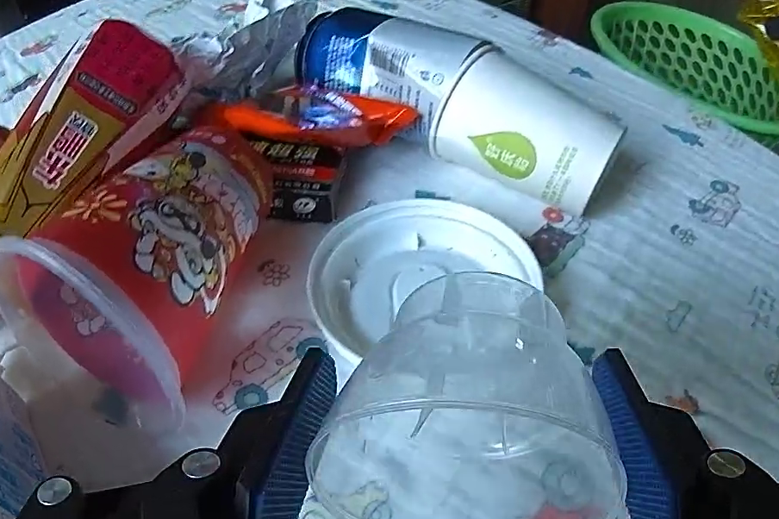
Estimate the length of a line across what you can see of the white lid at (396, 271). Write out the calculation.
True size: about 9.4 cm
Opposite edges: (310, 306), (508, 226)
Size in the image = sqrt((508 - 310)^2 + (306 - 226)^2) = 214 px
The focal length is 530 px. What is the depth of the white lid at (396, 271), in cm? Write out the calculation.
Distance = focal length * true size / size in the image = 530 * 9.4 / 214 = 23.3 cm
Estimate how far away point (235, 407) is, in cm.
18.2
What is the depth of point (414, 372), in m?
0.094
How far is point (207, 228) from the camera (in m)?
0.175
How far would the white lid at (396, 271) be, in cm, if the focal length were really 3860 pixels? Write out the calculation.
Distance = focal length * true size / size in the image = 3860 * 9.4 / 214 = 169.6 cm
